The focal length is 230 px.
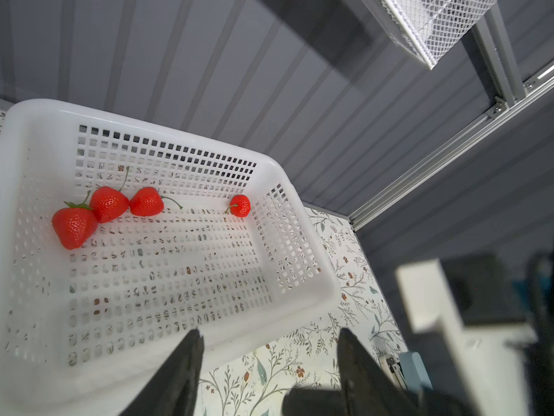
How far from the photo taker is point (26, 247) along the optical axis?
0.177 meters

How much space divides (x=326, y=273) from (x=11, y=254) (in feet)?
1.067

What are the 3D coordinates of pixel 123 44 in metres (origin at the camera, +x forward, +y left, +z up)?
(0.305, 0.207, 0.205)

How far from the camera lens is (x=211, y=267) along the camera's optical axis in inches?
13.60

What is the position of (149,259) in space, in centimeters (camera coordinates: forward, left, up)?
(29.5, 16.6, -6.2)

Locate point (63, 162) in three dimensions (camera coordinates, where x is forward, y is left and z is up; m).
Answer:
(0.246, 0.234, 0.047)

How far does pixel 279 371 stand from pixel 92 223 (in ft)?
0.974

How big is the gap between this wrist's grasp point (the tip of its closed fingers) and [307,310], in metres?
0.209

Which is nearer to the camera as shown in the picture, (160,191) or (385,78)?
(160,191)

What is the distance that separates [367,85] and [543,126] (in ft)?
1.292

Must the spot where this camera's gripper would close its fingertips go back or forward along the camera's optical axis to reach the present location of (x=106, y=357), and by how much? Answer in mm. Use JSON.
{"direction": "forward", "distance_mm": 126}

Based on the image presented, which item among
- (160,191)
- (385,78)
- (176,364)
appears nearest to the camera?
(176,364)

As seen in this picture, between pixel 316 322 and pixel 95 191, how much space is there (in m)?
0.389

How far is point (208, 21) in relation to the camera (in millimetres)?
309

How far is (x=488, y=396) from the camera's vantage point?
0.094 meters

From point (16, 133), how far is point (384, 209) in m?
0.779

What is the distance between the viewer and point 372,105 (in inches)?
18.82

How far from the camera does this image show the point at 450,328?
101 mm

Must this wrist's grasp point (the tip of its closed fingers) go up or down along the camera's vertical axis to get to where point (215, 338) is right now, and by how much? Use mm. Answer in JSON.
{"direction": "down", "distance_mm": 106}

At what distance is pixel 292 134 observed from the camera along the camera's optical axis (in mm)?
486

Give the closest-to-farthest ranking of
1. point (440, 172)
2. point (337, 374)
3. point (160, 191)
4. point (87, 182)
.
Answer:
1. point (87, 182)
2. point (160, 191)
3. point (337, 374)
4. point (440, 172)

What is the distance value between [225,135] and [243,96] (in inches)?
3.13

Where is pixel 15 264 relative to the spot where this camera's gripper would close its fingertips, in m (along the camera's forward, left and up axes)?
(0.060, 0.179, 0.013)

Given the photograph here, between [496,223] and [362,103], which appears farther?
[496,223]

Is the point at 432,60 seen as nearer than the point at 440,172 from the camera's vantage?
Yes

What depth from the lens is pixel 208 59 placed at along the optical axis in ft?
1.124

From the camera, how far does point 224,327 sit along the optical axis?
31.2 centimetres
